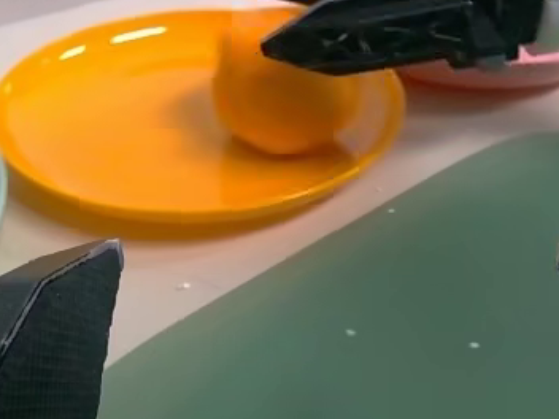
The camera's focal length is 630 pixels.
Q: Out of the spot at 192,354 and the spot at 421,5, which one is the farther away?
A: the spot at 421,5
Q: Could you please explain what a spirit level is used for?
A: A spirit level is used to check whether a surface is perfectly horizontal or vertical.
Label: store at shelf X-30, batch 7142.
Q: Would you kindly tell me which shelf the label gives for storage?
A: The label says it should go on shelf X-30.
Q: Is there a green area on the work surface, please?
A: Yes, there is a green area on the work surface.
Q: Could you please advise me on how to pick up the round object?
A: Please grip it gently around its widest part so that it isn't squashed and doesn't roll away.
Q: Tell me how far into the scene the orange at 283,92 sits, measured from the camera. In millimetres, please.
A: 262 mm
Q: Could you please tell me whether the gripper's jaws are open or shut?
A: Spread open
